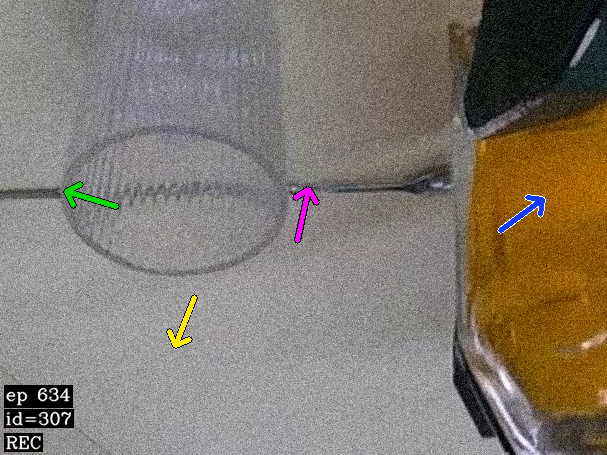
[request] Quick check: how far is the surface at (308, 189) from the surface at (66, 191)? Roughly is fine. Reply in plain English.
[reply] Measured in 3D, the distance from the surface at (308, 189) to the surface at (66, 191) is 154 mm.
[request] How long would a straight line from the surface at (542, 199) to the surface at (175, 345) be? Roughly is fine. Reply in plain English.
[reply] Measured in 3D, the distance from the surface at (542, 199) to the surface at (175, 345) is 301 mm.
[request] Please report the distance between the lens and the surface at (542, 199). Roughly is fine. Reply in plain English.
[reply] From where the picture was taken, the surface at (542, 199) is about 210 mm away.
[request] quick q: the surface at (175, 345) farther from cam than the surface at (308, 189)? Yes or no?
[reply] Yes.
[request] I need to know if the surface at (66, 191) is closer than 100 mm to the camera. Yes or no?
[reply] No.
